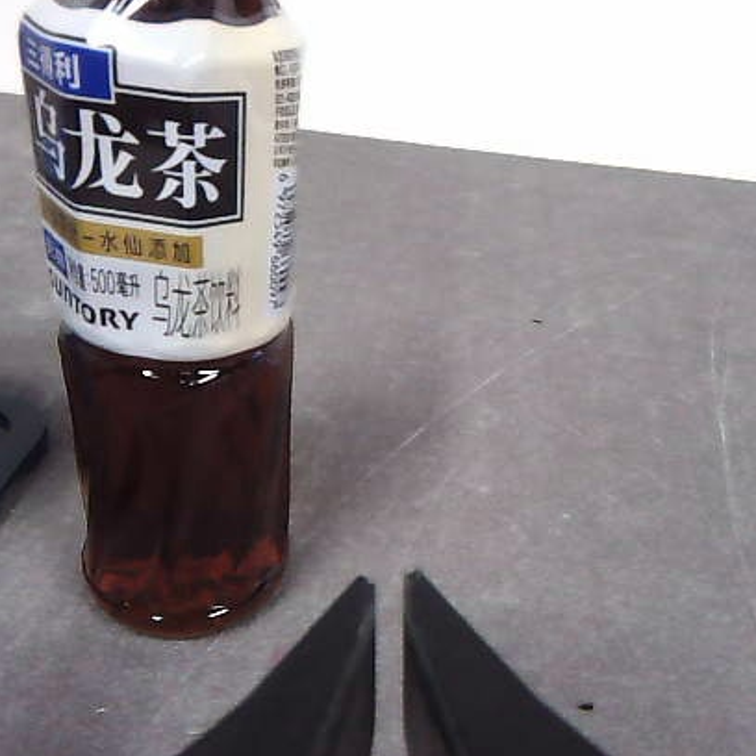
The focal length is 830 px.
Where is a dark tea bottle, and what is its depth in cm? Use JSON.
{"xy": [162, 63], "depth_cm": 16.1}
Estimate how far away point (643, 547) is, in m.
0.306
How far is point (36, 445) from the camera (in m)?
0.310
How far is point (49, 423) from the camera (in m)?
0.330
